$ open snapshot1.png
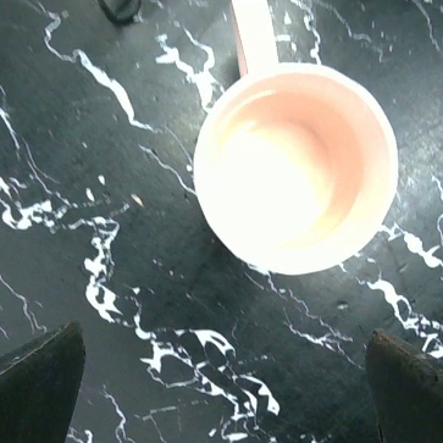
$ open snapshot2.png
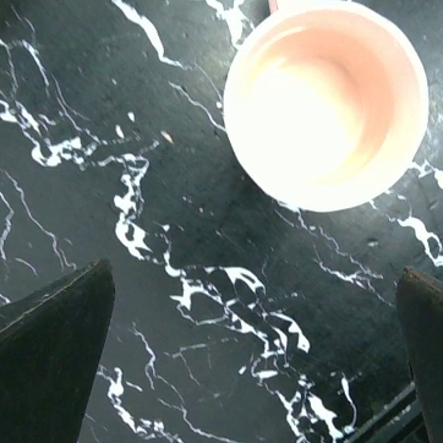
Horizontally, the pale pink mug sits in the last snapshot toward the right.
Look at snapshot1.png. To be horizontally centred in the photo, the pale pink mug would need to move left.
